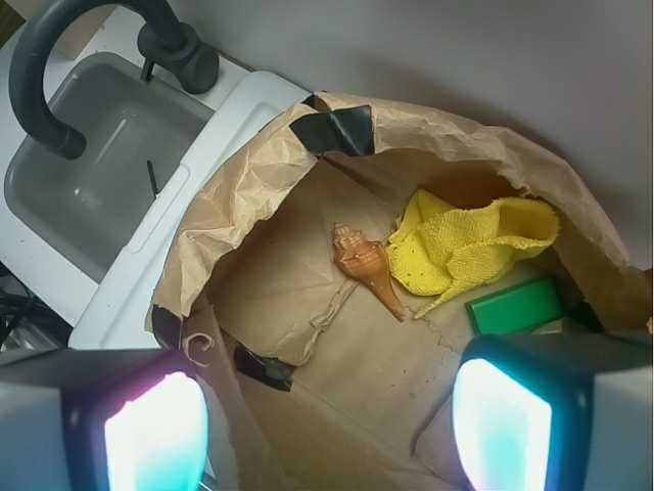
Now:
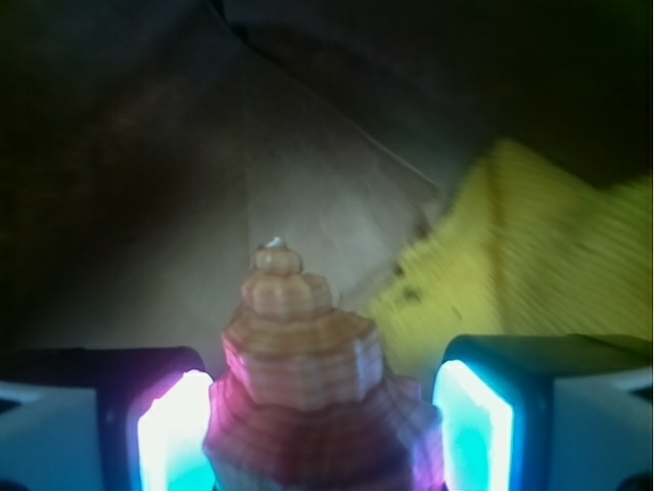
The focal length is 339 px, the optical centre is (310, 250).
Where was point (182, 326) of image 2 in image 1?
[305, 274]
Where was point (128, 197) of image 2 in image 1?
[270, 224]
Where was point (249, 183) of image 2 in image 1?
[324, 213]
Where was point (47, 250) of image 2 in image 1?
[234, 251]
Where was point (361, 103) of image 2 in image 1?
[366, 178]
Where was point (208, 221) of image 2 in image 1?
[309, 231]
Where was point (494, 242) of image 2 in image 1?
[419, 228]
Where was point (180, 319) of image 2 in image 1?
[304, 272]
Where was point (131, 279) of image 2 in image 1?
[279, 259]
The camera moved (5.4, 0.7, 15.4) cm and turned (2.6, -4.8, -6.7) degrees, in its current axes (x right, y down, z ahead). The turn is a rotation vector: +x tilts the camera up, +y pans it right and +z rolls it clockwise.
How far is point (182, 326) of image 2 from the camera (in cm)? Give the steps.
In image 1: (305, 274)
Lens distortion: small
Corrected for the turn = (305, 274) rotated by (-2.6, 4.8, 6.7) degrees = (330, 290)
Disparity in x = 330 - 182 = 148 px
Pixels from centre = 330 - 310 = 20 px
Depth = (focal length × move right - pixels from centre × move ahead) / disparity = (339 × 5.4 - 20 × 15.4) / 148 = (1830.6 - 308) / 148 = 1522.6 / 148 = 10.3 cm
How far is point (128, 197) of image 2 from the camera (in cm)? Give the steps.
In image 1: (270, 224)
Lens distortion: small
Corrected for the turn = (270, 224) rotated by (-2.6, 4.8, 6.7) degrees = (301, 237)
Disparity in x = 301 - 128 = 173 px
Pixels from centre = 301 - 310 = -9 px
Depth = (focal length × move right - pixels from centre × move ahead) / disparity = (339 × 5.4 - (-9) × 15.4) / 173 = (1830.6 - (-138.6)) / 173 = 1969.2 / 173 = 11.4 cm
